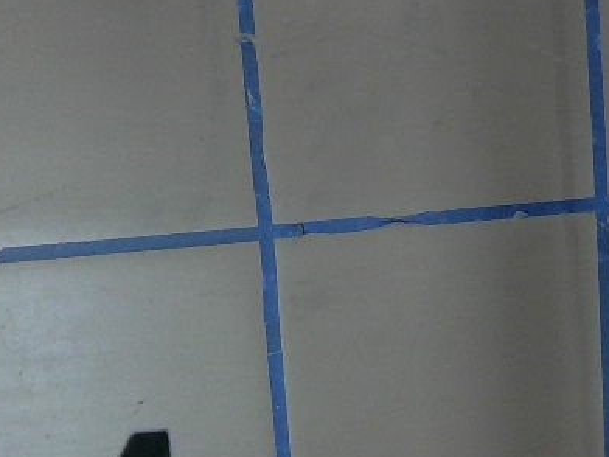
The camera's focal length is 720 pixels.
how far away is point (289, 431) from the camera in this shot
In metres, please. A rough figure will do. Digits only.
0.52
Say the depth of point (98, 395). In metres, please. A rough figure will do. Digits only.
0.51
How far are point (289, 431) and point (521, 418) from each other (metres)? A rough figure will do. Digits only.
0.17
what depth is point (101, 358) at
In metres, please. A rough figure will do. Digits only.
0.50
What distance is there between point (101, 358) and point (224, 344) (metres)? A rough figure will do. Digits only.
0.08
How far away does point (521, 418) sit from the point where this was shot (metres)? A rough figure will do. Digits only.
0.52
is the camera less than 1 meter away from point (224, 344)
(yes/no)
Yes
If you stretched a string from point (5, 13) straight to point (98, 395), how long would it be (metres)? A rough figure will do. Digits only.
0.26
